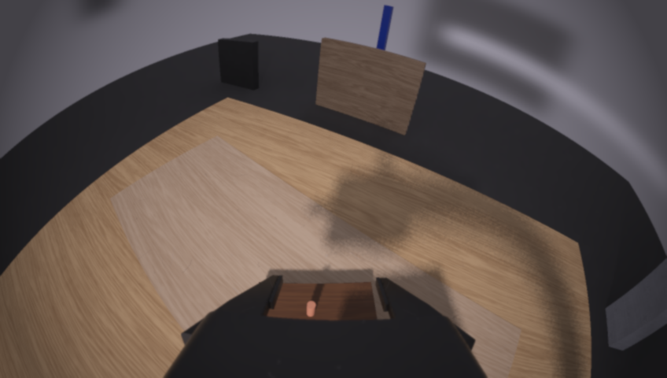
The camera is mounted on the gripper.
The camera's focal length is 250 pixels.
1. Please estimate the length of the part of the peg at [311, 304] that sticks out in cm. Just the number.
2.2
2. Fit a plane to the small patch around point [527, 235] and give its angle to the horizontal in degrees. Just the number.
0
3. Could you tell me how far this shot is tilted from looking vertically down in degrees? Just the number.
47
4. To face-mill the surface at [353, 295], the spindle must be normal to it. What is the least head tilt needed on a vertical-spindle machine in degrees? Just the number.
0
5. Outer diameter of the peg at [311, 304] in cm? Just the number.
0.7
